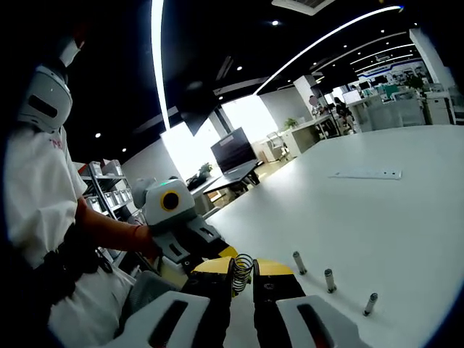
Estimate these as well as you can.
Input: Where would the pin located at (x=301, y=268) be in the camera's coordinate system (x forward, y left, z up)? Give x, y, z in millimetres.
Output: 240, -117, -155
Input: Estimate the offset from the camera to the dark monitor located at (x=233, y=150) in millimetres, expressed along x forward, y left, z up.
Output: 1030, 40, 239
